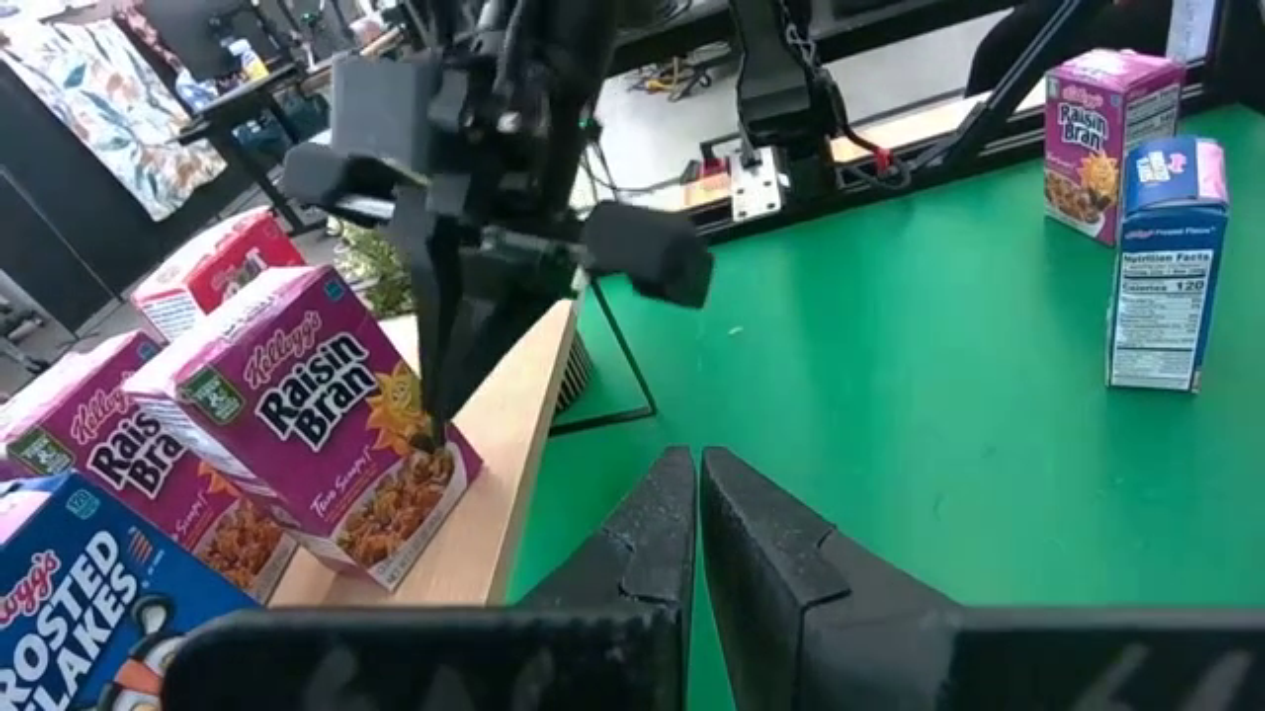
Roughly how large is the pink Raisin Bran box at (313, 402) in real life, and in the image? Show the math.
Real size ≈ 12.4 cm
Edges: (212, 314), (444, 517)
Size in the image = √((444 − 212)² + (517 − 314)²) = 308 px
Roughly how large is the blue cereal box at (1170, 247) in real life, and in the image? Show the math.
Real size ≈ 13.9 cm
Edges: (1155, 388), (1182, 136)
Size in the image = √((1182 − 1155)² + (388 − 136)²) = 253 px
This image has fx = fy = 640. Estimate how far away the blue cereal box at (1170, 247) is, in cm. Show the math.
Distance = focal length × real size ÷ size in the image = 640 × 13.9 ÷ 253 = 35.2 cm
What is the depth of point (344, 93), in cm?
21.0
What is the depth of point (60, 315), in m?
3.69
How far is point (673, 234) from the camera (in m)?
0.22
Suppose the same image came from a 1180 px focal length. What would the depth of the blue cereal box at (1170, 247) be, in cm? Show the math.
Distance = focal length × real size ÷ size in the image = 1180 × 13.9 ÷ 253 = 64.8 cm
